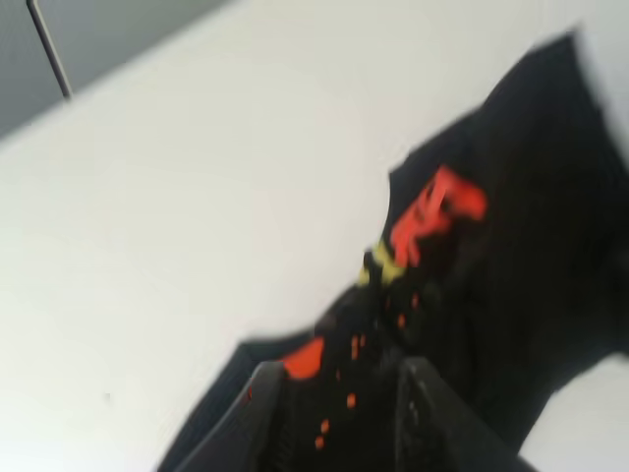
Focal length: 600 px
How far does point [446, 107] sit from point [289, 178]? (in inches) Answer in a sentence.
The Euclidean distance from point [289, 178] to point [446, 107] measures 5.0 inches.
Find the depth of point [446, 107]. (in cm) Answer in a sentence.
The distance between the lens and point [446, 107] is 42.4 centimeters.
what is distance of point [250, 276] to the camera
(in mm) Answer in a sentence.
Point [250, 276] is at a depth of 364 millimeters.
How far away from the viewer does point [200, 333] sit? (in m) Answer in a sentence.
Looking through the camera, point [200, 333] is about 0.349 meters away.
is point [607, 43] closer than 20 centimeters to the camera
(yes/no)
no
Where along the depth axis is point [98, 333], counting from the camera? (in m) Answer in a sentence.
The depth of point [98, 333] is 0.344 meters.
